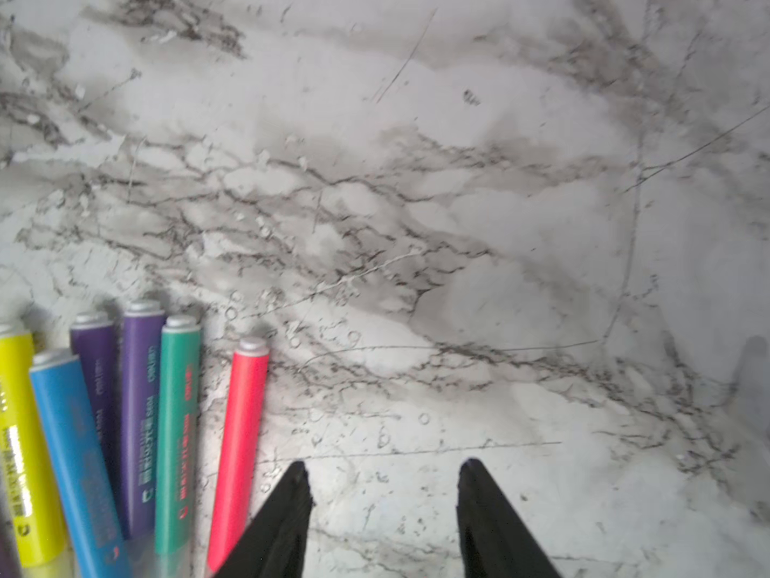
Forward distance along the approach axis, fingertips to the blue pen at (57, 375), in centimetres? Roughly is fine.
5 centimetres
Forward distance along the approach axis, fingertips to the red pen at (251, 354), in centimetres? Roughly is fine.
7 centimetres
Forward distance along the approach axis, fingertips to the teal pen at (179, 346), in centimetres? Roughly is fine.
7 centimetres
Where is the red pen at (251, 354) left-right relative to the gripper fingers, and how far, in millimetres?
left: 63 millimetres
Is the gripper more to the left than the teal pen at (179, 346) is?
no
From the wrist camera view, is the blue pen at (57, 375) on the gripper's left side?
yes
